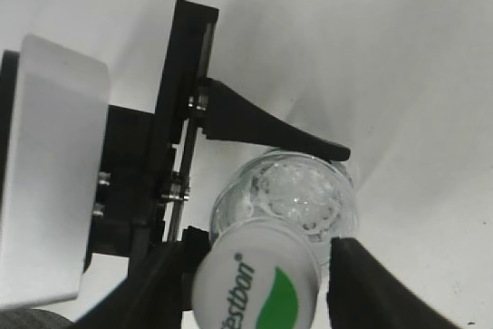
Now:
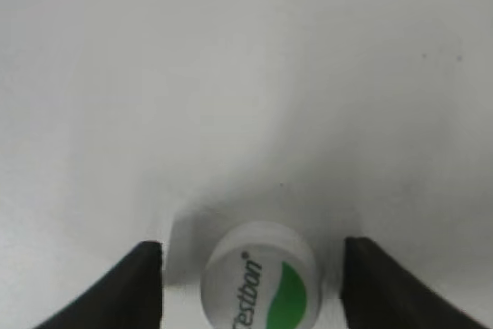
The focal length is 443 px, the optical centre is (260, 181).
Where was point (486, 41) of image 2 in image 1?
out of view
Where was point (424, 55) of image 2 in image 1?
out of view
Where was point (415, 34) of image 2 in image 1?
out of view
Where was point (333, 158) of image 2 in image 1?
out of view
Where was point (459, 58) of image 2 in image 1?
out of view
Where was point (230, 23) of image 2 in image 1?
out of view
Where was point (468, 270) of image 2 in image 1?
out of view
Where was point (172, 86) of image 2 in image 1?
out of view
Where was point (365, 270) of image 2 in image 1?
on the gripper
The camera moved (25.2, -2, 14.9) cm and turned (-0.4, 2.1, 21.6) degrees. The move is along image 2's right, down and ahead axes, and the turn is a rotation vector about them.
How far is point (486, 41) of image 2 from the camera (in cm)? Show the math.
Match in image 1: out of view, so can't triangulate
Estimated depth ≈ 10.5 cm
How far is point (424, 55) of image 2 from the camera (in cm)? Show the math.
Match in image 1: out of view, so can't triangulate
Estimated depth ≈ 10.7 cm
